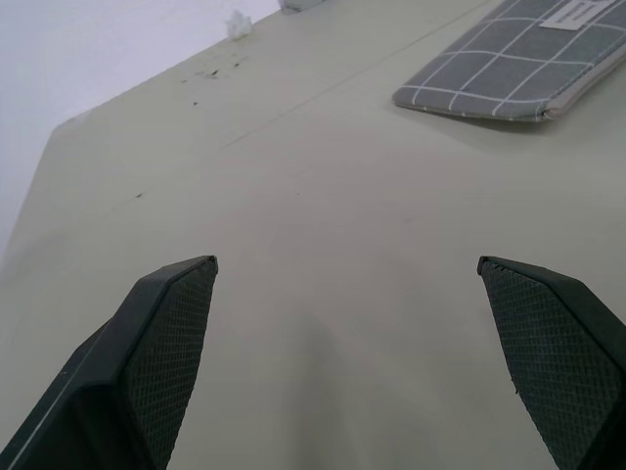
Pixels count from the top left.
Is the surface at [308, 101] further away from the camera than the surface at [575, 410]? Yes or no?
yes
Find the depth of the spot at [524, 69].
9 in, roughly.
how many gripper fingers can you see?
there are two gripper fingers in view.
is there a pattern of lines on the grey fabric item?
yes, it has a grid of white lines on it.
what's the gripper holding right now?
nothing, it's empty
